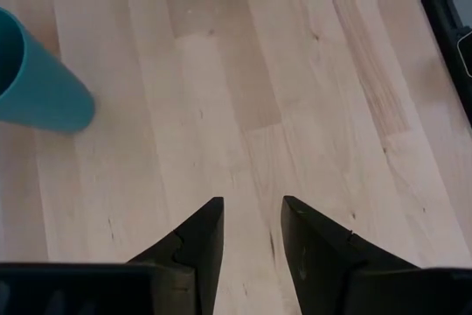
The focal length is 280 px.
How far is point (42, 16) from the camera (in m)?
0.353
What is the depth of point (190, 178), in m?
0.305
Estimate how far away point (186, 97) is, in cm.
32.0
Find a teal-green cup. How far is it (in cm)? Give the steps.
Pixel: (31, 83)
Endpoints: (9, 122), (27, 31)
Size in the image = √((27 - 9)² + (122 - 31)²) = 93 px
Real size ≈ 7.4 cm
Depth = focal length · real size / size in the image = 280 · 7.4 / 93 = 22.3 cm
